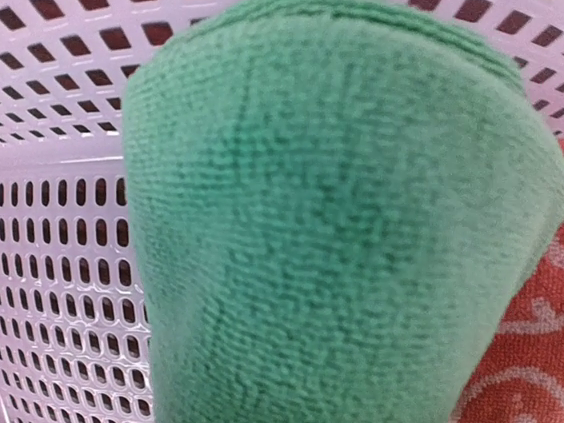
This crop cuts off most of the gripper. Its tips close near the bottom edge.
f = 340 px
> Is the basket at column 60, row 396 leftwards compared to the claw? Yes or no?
Yes
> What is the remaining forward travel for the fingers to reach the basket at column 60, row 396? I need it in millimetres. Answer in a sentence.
The forward distance from the fingertips along the gripper's pointing direction to the basket at column 60, row 396 is 25 mm.
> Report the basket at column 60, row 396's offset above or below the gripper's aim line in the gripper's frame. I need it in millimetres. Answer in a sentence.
The gripper's vertical error to the basket at column 60, row 396, expressed in its own frame, is 48 mm down.
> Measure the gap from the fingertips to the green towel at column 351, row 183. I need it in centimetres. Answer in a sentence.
Measured from the fingertips, the green towel at column 351, row 183 is 7.4 cm away.
